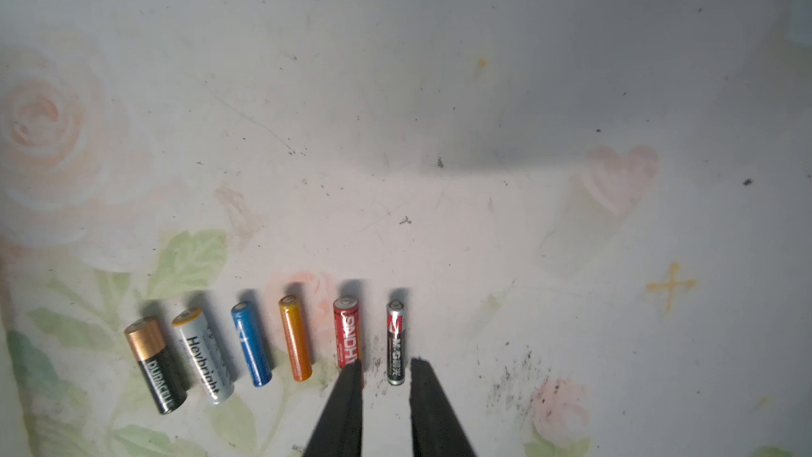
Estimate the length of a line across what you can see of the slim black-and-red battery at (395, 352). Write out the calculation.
Real size ≈ 4.5 cm
Edge pixels: (395, 300), (395, 385)
Apparent size = 385 − 300 = 85 px
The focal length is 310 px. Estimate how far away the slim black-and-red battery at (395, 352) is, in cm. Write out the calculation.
Distance from the camera = focal length × real size / apparent size = 310 × 4.5 / 85 = 16.4 cm
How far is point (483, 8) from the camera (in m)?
0.142
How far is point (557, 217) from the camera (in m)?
0.162
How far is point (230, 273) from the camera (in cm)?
16.7
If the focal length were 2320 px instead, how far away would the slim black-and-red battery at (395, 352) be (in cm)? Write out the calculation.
Distance from the camera = focal length × real size / apparent size = 2320 × 4.5 / 85 = 122.8 cm
